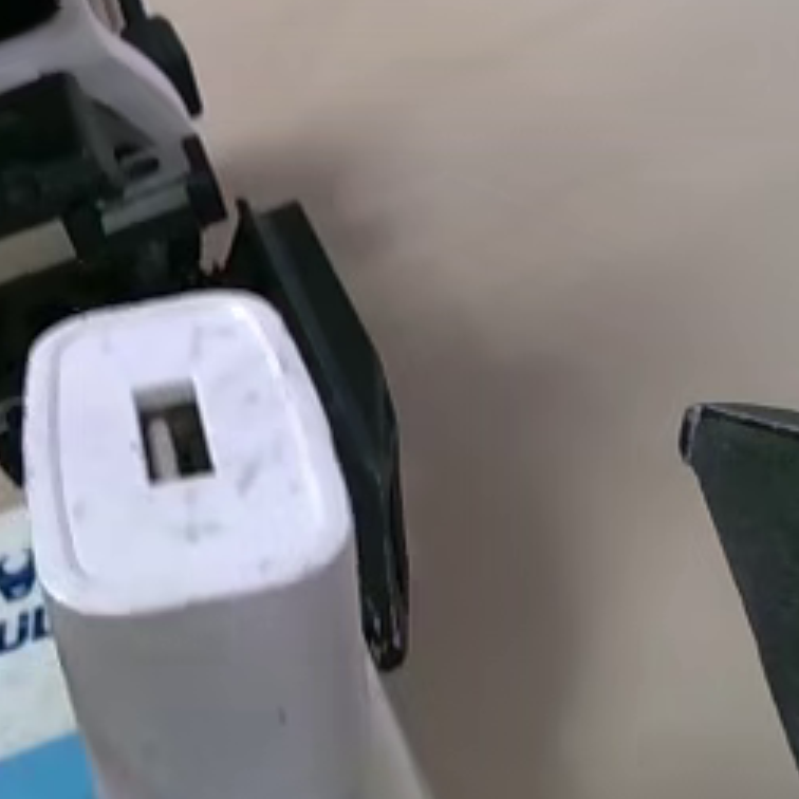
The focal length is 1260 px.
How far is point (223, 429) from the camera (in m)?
0.111
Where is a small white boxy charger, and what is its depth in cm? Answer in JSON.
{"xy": [185, 486], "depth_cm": 10.5}
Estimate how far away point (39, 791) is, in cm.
13.8
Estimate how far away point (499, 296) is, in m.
0.240
